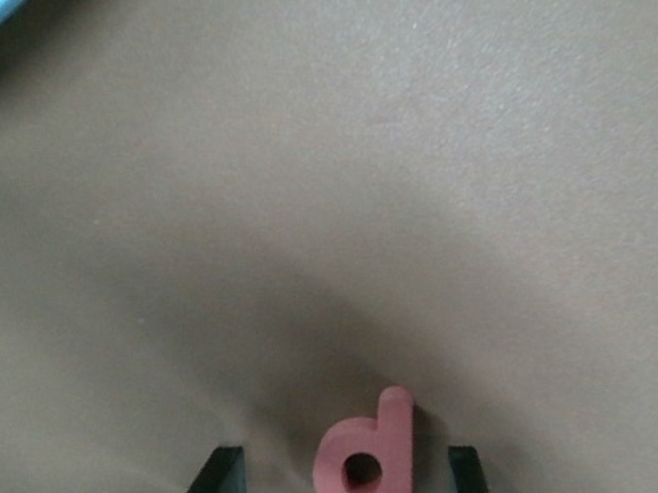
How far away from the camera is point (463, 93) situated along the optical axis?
0.486ft

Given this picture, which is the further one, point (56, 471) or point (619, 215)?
point (56, 471)

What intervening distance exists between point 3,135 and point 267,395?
0.302ft

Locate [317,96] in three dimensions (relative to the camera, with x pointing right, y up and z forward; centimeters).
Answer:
(-0.3, 3.7, 15.1)

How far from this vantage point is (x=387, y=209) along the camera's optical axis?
153mm

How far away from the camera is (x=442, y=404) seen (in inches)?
6.15

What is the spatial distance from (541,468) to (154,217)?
0.12 metres

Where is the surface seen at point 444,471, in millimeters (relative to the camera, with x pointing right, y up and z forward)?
(30, -59, 158)

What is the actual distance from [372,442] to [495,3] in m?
0.11

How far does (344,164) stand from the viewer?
153 mm

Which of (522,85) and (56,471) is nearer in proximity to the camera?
(522,85)

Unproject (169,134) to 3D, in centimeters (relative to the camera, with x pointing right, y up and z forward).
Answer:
(-3.9, 2.8, 15.5)

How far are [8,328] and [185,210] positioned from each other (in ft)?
0.18

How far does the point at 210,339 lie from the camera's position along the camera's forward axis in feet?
0.53

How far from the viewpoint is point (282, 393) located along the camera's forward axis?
6.30 inches

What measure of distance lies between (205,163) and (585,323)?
103 millimetres

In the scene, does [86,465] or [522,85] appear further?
[86,465]

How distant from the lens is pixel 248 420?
16.2 cm

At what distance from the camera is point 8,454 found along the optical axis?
0.17 metres

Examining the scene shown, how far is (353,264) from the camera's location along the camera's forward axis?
0.15 m

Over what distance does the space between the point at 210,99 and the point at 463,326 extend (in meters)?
0.08
